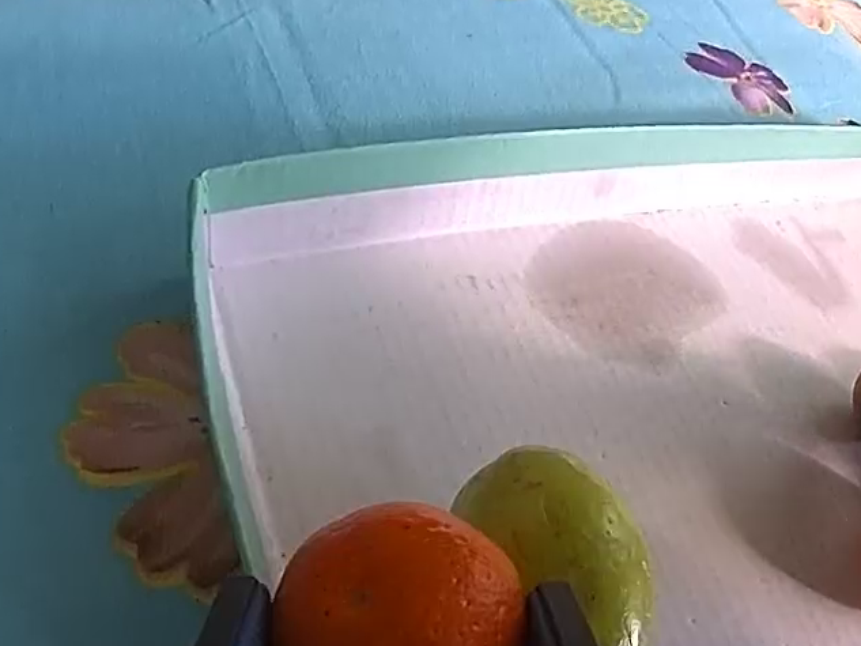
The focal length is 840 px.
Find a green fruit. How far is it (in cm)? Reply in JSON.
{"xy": [562, 532], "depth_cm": 13.7}
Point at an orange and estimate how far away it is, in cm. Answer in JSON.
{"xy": [392, 626], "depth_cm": 10.6}
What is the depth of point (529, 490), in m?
0.14
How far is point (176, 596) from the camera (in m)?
0.16
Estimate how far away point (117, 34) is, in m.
0.26
